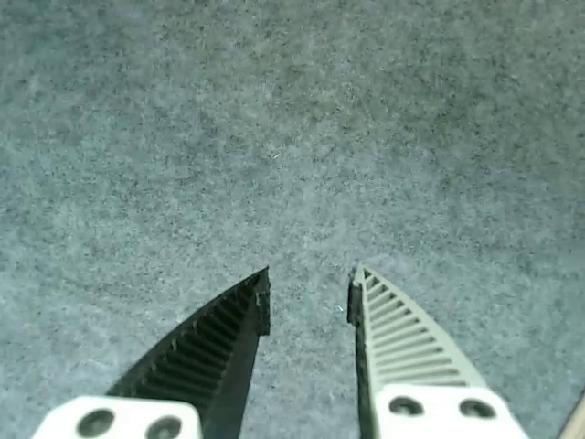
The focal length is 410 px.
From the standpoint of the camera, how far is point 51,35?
7.32 inches

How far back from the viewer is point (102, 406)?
0.074 m

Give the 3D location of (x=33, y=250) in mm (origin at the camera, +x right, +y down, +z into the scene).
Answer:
(-111, 13, 177)

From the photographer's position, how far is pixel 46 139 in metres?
0.182

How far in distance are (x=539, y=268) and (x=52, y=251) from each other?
0.694 feet

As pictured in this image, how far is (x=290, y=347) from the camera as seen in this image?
17.6 cm

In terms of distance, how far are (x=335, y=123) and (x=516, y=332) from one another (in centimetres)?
12.1

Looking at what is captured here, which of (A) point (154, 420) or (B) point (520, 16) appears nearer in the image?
(A) point (154, 420)

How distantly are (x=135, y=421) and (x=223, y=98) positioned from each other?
14.5 centimetres

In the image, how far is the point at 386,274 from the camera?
0.180 m

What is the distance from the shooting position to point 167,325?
0.176 meters

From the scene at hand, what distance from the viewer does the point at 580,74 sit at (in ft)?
0.633

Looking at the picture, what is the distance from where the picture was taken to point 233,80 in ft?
0.612

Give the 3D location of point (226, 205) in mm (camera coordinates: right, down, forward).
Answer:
(-29, -6, 181)

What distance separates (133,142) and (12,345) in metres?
0.099

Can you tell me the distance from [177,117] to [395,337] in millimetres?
136

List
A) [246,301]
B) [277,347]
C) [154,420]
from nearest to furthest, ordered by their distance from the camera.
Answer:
[154,420] < [246,301] < [277,347]

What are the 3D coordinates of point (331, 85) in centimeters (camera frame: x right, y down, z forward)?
(1.7, -6.1, 18.8)

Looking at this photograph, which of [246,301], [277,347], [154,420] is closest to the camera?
[154,420]

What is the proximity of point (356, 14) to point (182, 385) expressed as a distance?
6.89 inches

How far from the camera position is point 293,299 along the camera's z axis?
178 millimetres

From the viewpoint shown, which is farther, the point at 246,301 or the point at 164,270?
the point at 164,270
